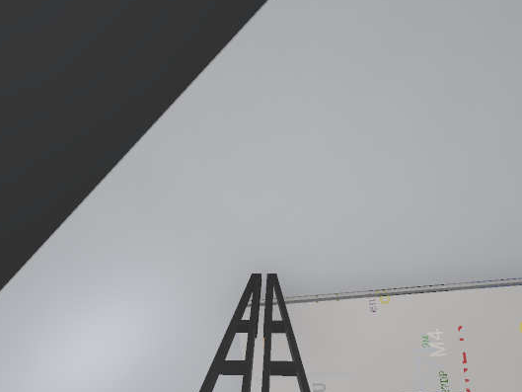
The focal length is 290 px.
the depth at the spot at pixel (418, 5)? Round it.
0.14 m
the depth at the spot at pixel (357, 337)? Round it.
0.14 m
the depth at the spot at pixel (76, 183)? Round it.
0.39 m
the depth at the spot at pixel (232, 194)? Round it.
0.16 m
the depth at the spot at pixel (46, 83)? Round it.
0.25 m
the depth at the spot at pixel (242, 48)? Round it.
0.15 m
